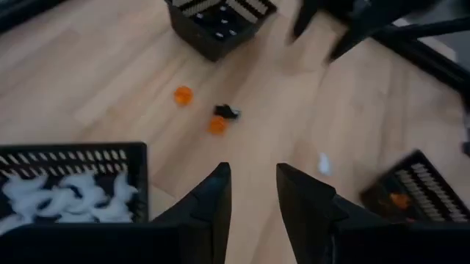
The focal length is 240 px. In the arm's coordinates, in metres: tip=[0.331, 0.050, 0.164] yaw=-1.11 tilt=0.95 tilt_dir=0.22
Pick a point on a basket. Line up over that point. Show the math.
Basket: pixel (61, 160)
Spot straight below the gripper: (196, 235)
Error right in the picture ≈ -0.132 m
Error up in the picture ≈ 0.050 m
Picture right, in the arm's axes = (cos(yaw), sin(yaw)) = (cos(-1.11), sin(-1.11)) = (0.445, -0.896)
Picture up, in the arm's axes = (-sin(yaw), cos(yaw)) = (0.896, 0.445)
Move = error right × picture right + error up × picture up = -0.132 × (0.445, -0.896) + 0.050 × (0.896, 0.445) = (-0.014, 0.141) m
Goal = tip + move = (0.331, 0.050) + (-0.014, 0.141) = (0.317, 0.191) m
Length of the move = √((-0.014)² + 0.141²) = 0.142 m
Lined up before moving (within 0.02 m)? 0.142 ≥ 0.02, so no
